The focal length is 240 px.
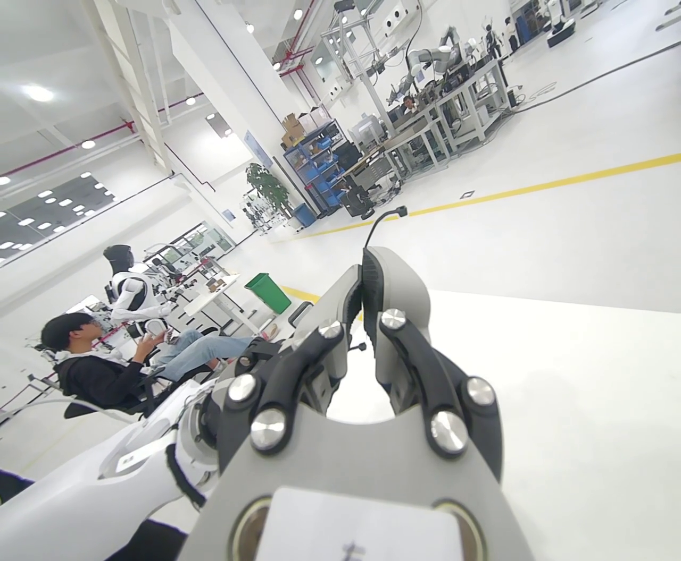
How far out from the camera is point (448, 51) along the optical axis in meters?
3.020

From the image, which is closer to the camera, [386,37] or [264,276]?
[264,276]

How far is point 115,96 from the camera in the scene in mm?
4928

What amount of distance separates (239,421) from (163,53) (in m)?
7.022

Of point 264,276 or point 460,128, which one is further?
point 460,128

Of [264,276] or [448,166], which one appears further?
[448,166]

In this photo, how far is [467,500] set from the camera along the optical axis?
0.049m

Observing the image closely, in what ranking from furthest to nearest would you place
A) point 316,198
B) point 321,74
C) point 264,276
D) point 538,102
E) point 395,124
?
1. point 321,74
2. point 316,198
3. point 395,124
4. point 538,102
5. point 264,276

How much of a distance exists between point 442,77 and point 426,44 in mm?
1589

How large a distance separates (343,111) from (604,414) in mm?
6480

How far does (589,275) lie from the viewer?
1123mm

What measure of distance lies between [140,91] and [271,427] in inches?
279.64

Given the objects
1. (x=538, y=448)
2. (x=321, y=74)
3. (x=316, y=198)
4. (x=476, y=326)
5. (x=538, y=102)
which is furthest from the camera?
(x=321, y=74)

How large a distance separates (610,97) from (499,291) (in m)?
2.559

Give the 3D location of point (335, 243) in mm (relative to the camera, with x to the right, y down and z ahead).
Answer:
(-383, -285, 3591)

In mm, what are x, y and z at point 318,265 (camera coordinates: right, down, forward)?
(-572, 39, 3250)

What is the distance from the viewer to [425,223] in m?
2.496

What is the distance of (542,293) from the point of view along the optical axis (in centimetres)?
118.9

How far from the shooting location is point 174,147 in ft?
19.163

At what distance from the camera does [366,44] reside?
13.045 feet

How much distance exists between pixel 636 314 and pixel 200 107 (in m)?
8.201

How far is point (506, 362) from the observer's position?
0.361 meters

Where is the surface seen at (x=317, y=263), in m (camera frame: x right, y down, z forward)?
(-0.596, 0.017, 3.301)
